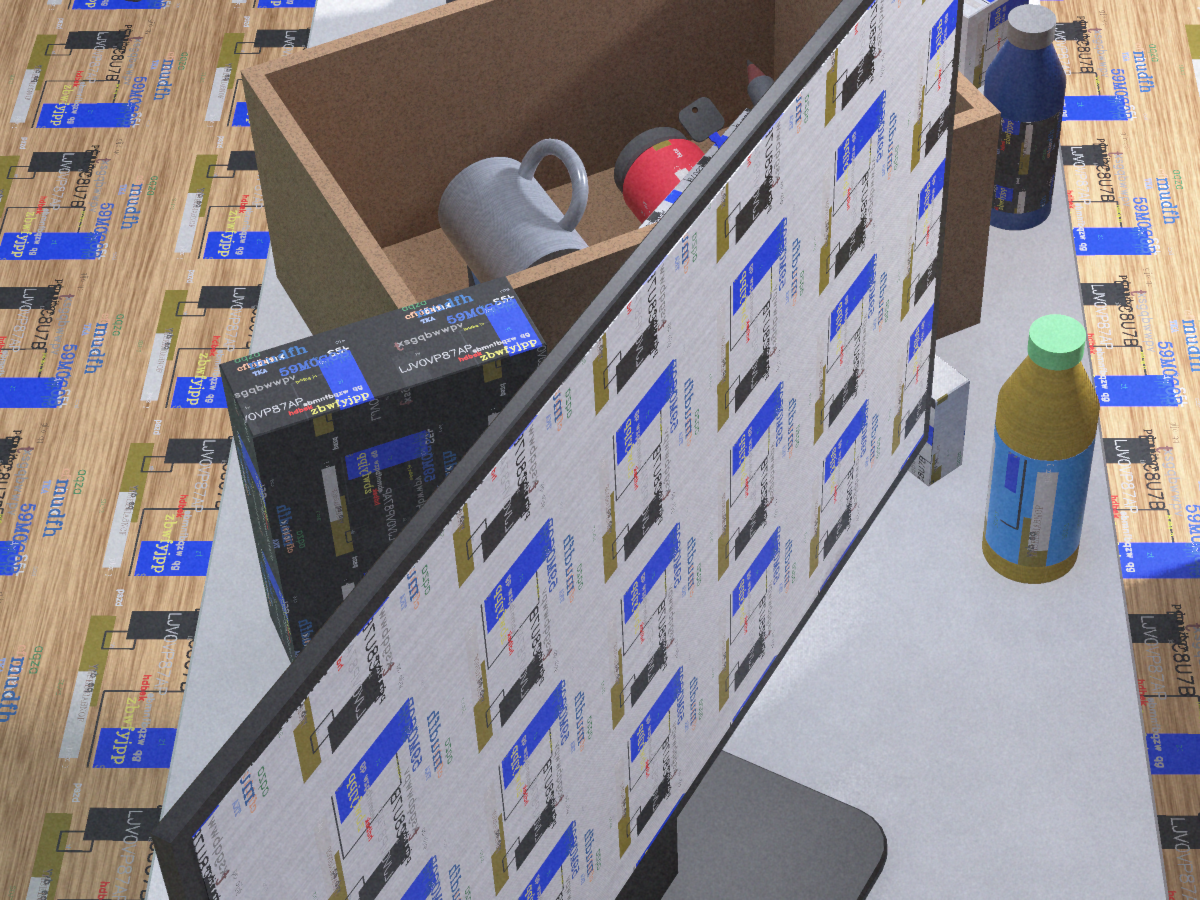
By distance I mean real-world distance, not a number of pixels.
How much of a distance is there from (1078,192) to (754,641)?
5.159 feet

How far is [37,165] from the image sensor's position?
2810 millimetres

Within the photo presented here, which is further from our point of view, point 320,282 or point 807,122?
point 320,282

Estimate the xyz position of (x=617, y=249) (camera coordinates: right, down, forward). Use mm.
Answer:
(10, -112, 1405)

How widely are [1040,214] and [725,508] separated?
0.59 meters

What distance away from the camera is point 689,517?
1.10m

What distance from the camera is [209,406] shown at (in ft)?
8.31

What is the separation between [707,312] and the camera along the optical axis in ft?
3.39

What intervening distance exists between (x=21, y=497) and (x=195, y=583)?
0.717ft

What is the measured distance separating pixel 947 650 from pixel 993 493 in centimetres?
9.3

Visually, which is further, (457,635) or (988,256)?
(988,256)

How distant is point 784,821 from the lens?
1.32m

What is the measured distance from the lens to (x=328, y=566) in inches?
53.23

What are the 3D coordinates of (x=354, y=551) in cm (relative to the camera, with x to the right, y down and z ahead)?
(-13.2, 5.5, 135.2)

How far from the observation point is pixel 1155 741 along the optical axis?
7.215 ft

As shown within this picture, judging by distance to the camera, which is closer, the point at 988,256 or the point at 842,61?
the point at 842,61

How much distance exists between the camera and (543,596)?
98.2 cm
